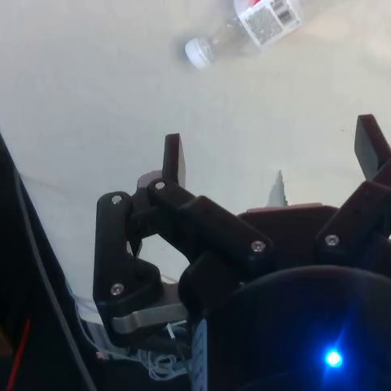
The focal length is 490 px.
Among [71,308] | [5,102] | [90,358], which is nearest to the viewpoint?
[5,102]

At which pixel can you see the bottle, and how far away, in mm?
(247,29), 490 mm

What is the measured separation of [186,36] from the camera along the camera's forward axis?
0.56m

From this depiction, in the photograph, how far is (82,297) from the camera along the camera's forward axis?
3.032ft

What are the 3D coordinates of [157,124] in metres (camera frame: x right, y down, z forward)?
(-0.049, -0.093, 0.647)

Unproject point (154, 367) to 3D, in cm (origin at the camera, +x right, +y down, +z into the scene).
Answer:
(-8.7, 36.5, 105.0)

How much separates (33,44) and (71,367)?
775 mm

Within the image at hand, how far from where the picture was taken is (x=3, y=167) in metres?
1.58

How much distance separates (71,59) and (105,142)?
121 mm

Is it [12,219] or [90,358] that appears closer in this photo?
[90,358]

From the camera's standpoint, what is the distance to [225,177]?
0.70 m

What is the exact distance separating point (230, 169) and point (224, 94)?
0.388 feet

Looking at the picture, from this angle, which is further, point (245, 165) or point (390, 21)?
point (245, 165)

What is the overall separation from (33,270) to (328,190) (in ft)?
2.78

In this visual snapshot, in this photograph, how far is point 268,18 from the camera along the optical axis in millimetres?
481

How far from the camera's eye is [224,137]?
0.66 meters

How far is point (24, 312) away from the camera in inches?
47.89

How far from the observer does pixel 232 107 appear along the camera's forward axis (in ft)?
2.05
